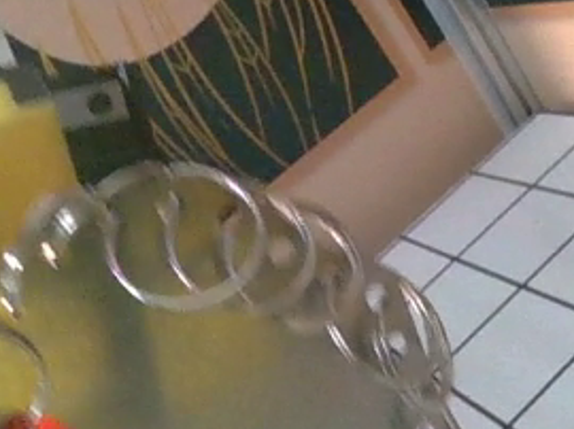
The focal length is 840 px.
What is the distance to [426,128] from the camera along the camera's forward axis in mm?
882

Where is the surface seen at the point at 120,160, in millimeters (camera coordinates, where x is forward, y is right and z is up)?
(211, -40, 13)

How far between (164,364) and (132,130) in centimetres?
8.6

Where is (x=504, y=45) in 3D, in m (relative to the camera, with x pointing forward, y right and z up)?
(0.864, 0.229, 0.178)

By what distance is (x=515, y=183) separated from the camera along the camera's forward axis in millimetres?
770

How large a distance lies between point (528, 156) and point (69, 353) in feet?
2.352

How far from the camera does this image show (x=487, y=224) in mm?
740

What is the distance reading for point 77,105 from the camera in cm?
20.9

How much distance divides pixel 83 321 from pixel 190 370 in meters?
0.019

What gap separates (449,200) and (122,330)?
712 mm

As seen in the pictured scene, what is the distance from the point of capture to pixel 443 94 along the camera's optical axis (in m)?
0.883

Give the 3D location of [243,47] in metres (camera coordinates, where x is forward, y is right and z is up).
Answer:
(0.807, -0.040, 0.158)

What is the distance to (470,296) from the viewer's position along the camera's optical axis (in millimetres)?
670

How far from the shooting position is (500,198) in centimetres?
76.5

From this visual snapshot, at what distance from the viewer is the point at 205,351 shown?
0.142 meters

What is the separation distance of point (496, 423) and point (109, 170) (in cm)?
40.2

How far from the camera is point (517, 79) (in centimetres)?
88.1
